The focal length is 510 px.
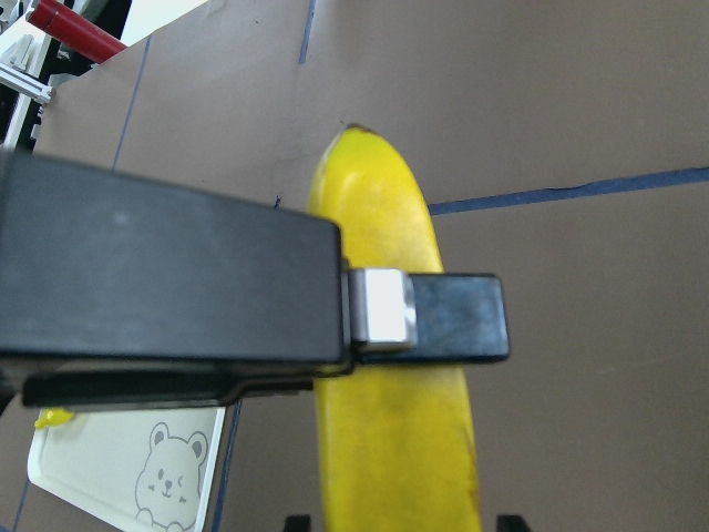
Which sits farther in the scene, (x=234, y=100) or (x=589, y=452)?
(x=234, y=100)

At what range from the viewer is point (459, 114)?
431 millimetres

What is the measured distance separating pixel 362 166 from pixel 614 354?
0.816ft

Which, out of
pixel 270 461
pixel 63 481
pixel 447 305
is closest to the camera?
pixel 447 305

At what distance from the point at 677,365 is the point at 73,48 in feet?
3.836

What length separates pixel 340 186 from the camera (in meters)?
0.129

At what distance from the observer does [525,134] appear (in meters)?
0.388

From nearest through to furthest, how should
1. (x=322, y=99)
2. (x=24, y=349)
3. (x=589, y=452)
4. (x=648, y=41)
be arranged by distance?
(x=24, y=349)
(x=589, y=452)
(x=648, y=41)
(x=322, y=99)

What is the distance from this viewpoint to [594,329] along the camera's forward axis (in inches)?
12.61

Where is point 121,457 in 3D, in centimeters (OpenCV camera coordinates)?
(-26.5, 21.8, 57.9)

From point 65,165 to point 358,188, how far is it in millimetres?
69

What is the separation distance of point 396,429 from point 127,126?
2.776 feet

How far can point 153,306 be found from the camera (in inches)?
2.90

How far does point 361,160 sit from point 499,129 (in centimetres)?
30.4

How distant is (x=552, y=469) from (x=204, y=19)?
759 millimetres

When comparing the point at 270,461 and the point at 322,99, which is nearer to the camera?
the point at 270,461

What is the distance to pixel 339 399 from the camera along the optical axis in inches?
4.69

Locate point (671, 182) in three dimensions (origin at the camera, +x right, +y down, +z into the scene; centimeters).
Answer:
(19.6, -5.1, 31.7)

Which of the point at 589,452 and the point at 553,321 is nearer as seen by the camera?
the point at 589,452

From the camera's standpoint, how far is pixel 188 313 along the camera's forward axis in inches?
2.99

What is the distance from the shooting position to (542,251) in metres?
0.355

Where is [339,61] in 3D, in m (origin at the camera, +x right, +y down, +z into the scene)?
(-0.017, -0.217, 0.548)

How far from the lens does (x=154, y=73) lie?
0.823 m
